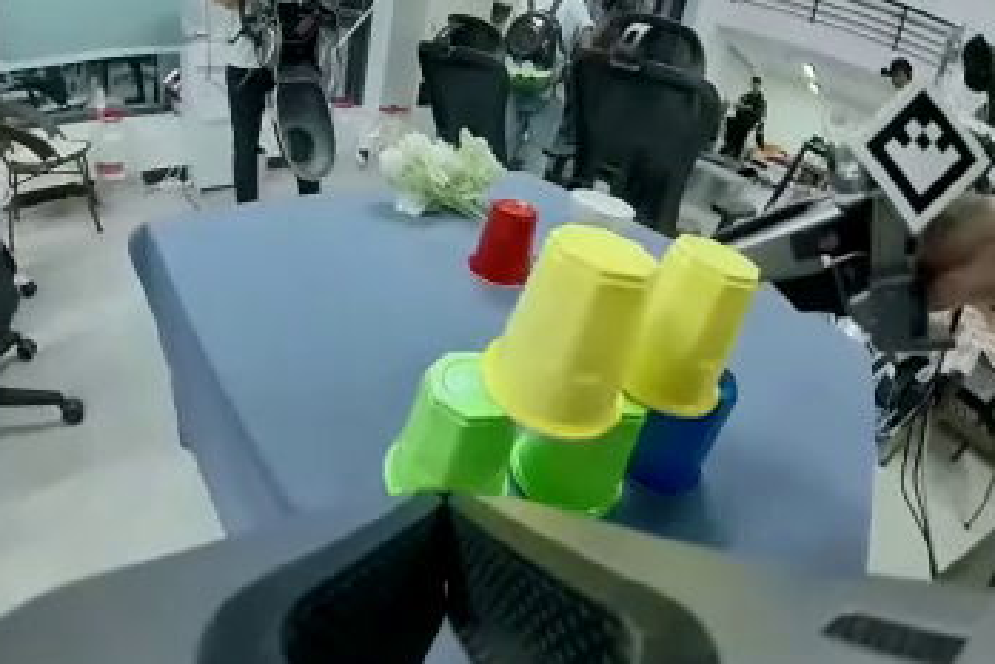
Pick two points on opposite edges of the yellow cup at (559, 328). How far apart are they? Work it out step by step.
True size ~ 5.1 cm
Edge pixels: (512, 316), (628, 346)
Apparent size = sqrt((628 - 512)**2 + (346 - 316)**2) = 120 px
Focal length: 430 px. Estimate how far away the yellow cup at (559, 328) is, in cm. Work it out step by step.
Depth = focal length * true size / apparent size = 430 * 5.1 / 120 = 18.3 cm
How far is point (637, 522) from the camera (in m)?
0.227
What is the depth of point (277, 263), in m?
0.416
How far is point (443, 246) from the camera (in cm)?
50.8
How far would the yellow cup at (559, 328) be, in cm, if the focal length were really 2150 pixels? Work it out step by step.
Depth = focal length * true size / apparent size = 2150 * 5.1 / 120 = 91.4 cm
